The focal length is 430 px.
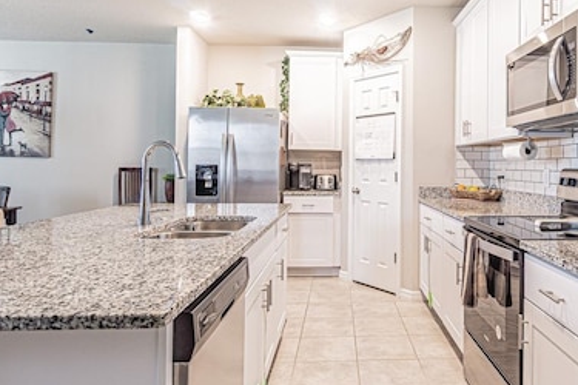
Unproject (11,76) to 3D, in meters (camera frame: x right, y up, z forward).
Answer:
(-3.16, 1.38, 5.68)

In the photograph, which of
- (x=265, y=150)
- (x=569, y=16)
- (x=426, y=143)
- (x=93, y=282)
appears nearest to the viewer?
(x=93, y=282)

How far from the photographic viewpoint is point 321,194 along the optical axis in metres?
4.51

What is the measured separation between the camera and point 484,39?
106 inches

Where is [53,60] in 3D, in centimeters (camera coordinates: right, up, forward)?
(-271, 158, 565)

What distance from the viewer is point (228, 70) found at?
17.4 feet

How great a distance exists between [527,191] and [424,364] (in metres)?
1.38

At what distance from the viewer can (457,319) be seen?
7.91 feet

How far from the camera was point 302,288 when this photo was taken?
4126 mm

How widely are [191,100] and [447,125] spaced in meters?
2.76

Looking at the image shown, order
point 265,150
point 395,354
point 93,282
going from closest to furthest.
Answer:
point 93,282, point 395,354, point 265,150

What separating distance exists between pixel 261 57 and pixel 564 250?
4.50m

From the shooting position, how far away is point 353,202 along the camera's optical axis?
4226 millimetres

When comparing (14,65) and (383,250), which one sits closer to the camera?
(383,250)

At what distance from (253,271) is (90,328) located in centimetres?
96

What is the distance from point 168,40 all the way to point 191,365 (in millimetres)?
4923

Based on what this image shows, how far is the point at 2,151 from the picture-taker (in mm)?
5705

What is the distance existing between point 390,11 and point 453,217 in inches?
88.0

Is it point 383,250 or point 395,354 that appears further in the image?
point 383,250

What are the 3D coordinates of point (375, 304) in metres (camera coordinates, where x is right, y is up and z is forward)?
(0.74, -0.93, 3.54)

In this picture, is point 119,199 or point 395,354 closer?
point 395,354

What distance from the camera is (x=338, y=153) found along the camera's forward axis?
196 inches

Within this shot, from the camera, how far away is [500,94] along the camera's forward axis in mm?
2435
